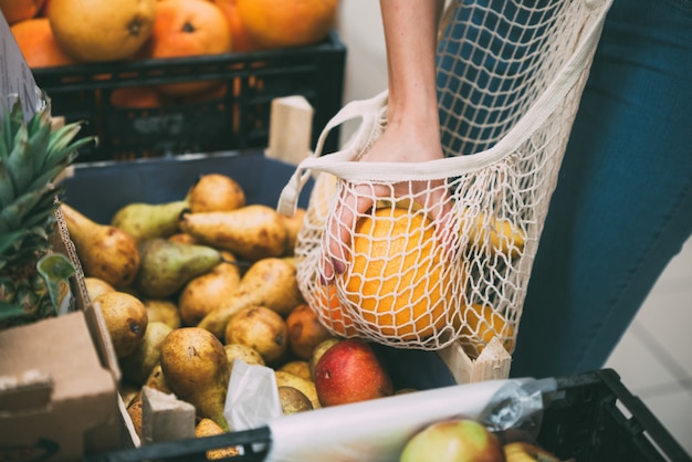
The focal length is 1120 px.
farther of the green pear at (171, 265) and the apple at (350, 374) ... The green pear.
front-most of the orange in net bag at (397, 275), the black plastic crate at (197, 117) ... The orange in net bag.
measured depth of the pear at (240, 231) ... 1242 millimetres.
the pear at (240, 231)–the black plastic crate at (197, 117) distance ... 244 millimetres.
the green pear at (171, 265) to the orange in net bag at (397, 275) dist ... 312 millimetres.
